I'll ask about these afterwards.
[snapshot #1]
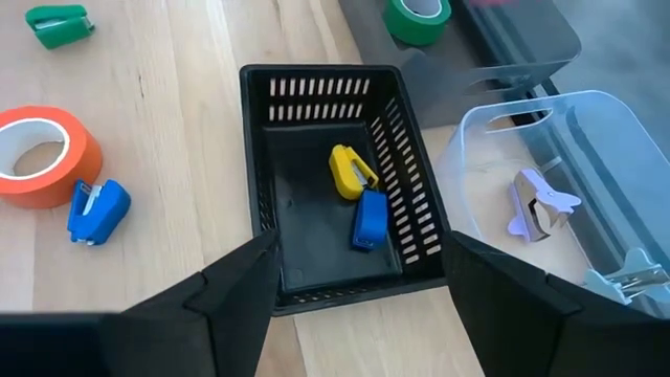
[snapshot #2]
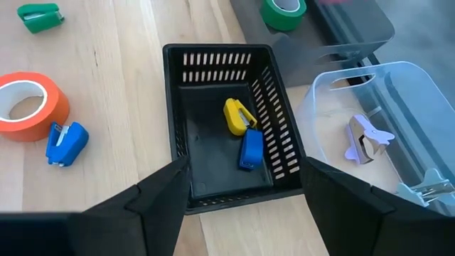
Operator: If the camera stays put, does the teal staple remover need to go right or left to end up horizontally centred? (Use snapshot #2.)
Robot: right
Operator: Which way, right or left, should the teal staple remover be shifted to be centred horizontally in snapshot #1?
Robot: right
